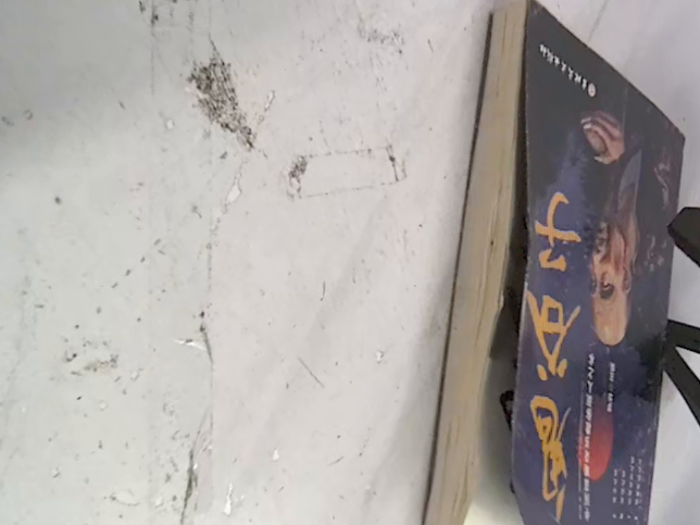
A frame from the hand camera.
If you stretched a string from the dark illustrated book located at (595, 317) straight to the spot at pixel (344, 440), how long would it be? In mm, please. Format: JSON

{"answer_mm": 135}

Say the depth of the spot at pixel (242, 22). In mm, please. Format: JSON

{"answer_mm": 242}

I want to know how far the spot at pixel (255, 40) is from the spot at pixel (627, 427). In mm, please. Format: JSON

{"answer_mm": 231}

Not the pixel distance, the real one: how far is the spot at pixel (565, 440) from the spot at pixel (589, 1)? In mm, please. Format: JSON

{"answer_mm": 202}

